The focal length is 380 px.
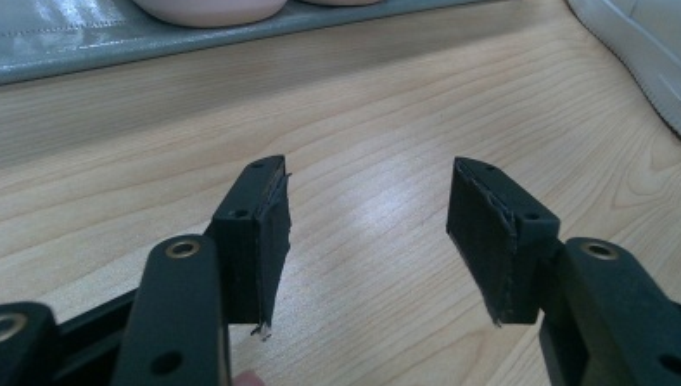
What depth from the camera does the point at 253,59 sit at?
0.707 ft

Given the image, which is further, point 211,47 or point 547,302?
point 211,47

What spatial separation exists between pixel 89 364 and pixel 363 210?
0.130m

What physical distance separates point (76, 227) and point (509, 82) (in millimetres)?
281

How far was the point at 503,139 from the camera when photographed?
23.8 centimetres

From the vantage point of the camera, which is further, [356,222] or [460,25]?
[460,25]

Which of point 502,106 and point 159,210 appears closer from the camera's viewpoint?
point 159,210

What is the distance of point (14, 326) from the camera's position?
5.5cm

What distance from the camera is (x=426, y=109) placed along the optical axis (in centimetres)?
23.3

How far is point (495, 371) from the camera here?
0.498ft

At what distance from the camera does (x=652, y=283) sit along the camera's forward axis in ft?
0.207

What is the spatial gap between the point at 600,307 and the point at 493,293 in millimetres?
31

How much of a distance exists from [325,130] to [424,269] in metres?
0.087

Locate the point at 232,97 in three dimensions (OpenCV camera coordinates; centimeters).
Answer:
(-5.6, -4.9, 19.5)

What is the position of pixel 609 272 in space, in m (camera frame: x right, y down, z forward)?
(0.048, 0.014, 0.065)

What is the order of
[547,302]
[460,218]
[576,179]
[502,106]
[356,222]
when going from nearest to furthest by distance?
[547,302] < [460,218] < [356,222] < [576,179] < [502,106]

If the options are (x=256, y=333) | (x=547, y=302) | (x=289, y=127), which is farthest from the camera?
(x=289, y=127)

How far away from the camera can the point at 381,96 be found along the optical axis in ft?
0.751

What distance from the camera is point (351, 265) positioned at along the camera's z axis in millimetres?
161

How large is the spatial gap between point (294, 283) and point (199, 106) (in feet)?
0.330

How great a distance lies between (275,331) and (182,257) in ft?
0.250

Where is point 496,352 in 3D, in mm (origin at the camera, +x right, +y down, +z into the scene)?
(66, 67, 156)

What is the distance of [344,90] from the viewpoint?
0.730 ft
